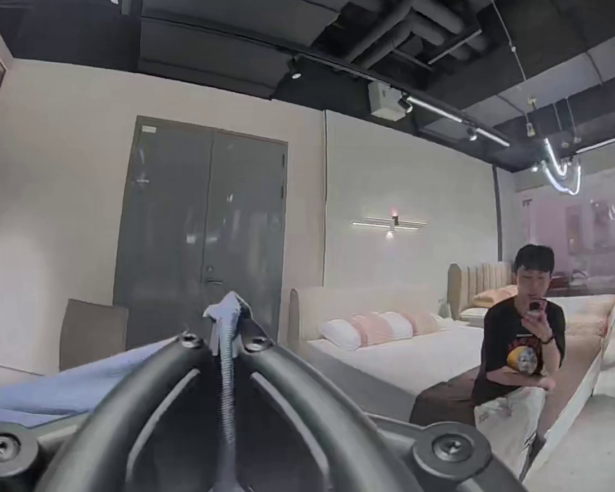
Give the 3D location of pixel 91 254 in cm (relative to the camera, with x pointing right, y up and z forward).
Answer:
(-163.5, -13.0, 204.5)

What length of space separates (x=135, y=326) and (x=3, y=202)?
1484 mm

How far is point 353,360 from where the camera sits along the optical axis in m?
2.206

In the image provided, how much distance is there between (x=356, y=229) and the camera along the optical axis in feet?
10.776

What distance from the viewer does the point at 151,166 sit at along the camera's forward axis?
2298 mm

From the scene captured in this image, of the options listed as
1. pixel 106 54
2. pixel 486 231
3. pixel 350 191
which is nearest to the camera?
pixel 106 54

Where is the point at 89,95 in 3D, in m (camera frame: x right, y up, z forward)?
(-1.818, 1.241, 1.998)

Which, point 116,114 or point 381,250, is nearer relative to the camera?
point 116,114

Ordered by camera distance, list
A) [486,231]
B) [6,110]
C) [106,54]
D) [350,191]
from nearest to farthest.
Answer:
[6,110], [106,54], [350,191], [486,231]

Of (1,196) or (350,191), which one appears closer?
(1,196)

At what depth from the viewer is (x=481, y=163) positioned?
15.580ft

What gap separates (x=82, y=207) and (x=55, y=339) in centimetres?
108.9

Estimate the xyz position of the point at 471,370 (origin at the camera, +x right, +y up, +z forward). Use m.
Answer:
(1.052, -0.804, 1.779)

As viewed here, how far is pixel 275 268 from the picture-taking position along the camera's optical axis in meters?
2.845

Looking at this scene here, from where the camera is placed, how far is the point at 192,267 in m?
2.474

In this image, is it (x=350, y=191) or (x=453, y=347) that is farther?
(x=350, y=191)

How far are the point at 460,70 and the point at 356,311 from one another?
309.7cm

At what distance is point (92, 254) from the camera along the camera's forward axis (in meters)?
2.049

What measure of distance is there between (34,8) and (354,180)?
152.45 inches

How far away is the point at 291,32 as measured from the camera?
1.915 meters

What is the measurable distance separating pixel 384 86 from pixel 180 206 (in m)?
2.714

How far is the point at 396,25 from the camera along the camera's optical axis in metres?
2.637

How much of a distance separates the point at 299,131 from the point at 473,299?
3250 mm
